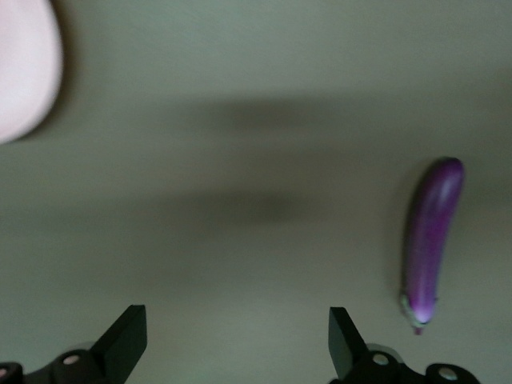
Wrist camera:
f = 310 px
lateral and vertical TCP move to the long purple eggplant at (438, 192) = Right: 196 mm and up: 52 mm.
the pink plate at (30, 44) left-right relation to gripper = Left.
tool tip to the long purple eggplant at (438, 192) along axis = 160 mm.
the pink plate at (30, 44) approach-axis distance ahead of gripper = 118 mm.
